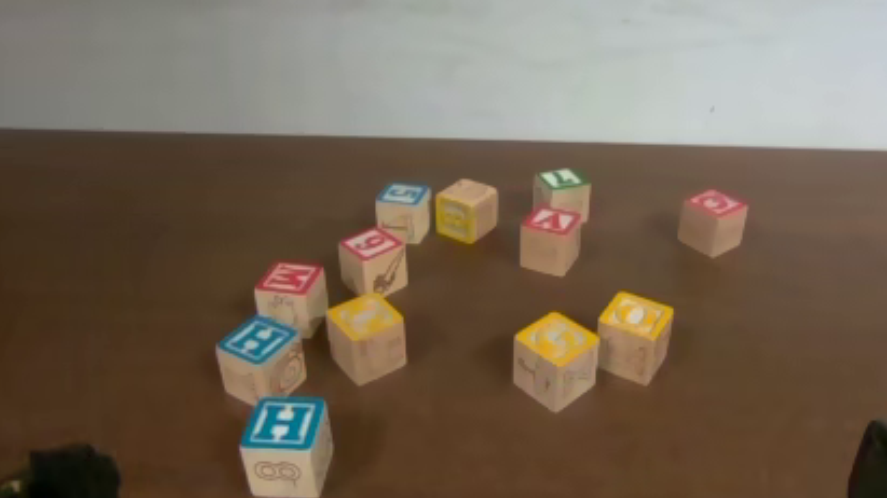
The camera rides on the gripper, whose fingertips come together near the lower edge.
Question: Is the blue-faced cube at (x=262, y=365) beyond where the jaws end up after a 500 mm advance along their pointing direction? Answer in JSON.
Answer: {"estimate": false}

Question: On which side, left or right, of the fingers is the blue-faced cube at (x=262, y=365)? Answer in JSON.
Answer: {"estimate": "left"}

